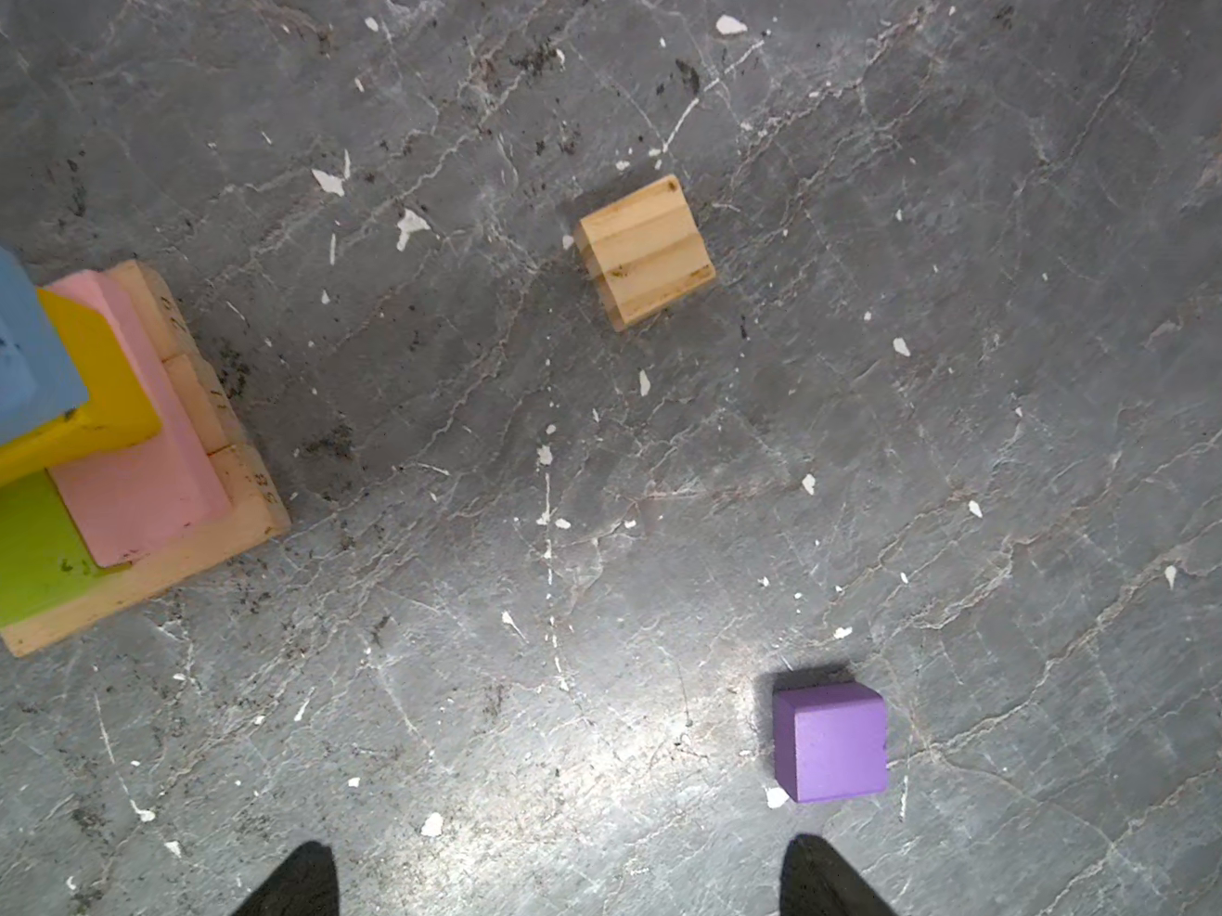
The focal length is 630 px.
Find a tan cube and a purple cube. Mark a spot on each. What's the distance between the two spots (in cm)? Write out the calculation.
Tan cube: at (639, 241), depth ~ 17.5 cm
Purple cube: at (825, 721), depth ~ 19.1 cm
Offset in the image plane ~ 14.3 cm
Depth offset = 19.1 - 17.5 = 1.6 cm
Distance = sqrt(offset in the image plane**2 + depth offset**2) = sqrt(14.3**2 + 1.6**2) = 14.4 cm
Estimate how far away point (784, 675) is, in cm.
20.5
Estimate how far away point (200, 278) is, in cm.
17.5
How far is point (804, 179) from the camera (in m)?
0.193
